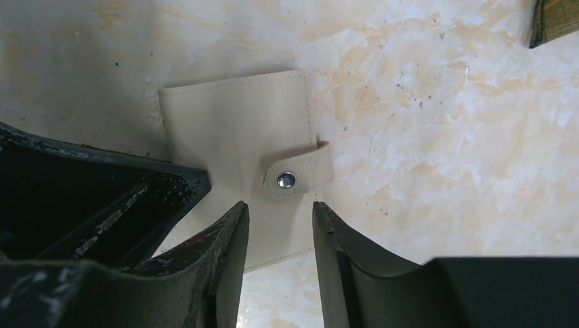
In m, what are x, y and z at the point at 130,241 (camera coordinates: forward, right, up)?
(0.112, -0.061, -0.029)

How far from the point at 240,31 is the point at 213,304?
0.13 meters

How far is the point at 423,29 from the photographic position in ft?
0.58

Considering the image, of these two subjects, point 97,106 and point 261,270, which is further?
point 261,270

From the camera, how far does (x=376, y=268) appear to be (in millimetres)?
67

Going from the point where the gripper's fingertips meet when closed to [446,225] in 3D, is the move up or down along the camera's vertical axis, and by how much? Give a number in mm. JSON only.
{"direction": "down", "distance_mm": 25}

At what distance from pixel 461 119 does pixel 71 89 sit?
0.23 meters

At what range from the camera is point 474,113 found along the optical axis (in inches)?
8.03

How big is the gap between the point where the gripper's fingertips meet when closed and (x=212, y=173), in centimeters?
3.9

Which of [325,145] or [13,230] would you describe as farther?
[325,145]

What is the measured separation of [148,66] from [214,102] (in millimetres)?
38

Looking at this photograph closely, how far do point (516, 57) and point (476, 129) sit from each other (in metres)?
0.06

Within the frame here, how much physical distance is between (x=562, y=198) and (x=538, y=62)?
0.12m

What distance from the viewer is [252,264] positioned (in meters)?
0.17

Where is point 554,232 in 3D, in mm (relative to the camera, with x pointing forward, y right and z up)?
(260, 236, -60)

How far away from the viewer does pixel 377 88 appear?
0.18 metres

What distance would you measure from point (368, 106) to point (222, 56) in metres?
0.09

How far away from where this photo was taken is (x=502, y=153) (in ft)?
0.72

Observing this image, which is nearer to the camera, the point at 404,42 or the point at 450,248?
the point at 404,42

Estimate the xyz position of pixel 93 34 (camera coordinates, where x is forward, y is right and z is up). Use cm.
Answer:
(13.4, -9.1, 6.1)

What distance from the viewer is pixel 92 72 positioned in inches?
5.44

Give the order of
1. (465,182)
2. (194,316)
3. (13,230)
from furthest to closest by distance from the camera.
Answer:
(465,182), (13,230), (194,316)

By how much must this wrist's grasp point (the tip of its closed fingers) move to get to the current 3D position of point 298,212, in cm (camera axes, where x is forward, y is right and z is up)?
(2.6, 0.9, -0.7)

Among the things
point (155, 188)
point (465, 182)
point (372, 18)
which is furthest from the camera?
point (465, 182)

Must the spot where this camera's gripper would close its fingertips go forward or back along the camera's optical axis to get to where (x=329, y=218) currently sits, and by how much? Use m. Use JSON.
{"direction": "back", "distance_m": 0.035}

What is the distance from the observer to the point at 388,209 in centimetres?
20.4

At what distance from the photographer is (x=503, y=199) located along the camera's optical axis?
0.23 meters
